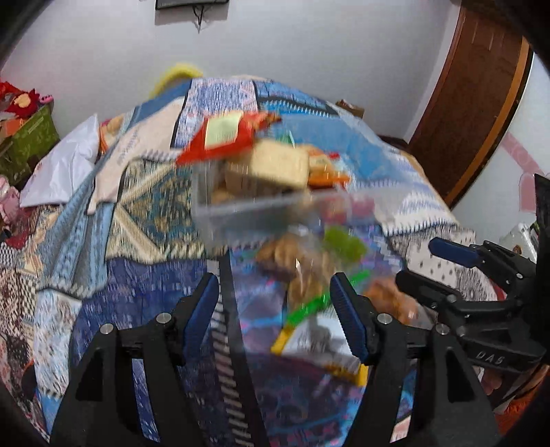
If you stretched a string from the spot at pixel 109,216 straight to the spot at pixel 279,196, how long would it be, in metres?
My estimate is 0.237 m.
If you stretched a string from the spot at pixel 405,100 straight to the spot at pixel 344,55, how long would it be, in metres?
My estimate is 0.825 m.
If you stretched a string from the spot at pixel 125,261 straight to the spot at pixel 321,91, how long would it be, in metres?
My estimate is 1.561 m.
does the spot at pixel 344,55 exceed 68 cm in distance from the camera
yes
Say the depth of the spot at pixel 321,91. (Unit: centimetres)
129.1 cm or so.
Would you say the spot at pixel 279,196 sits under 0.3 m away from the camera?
yes
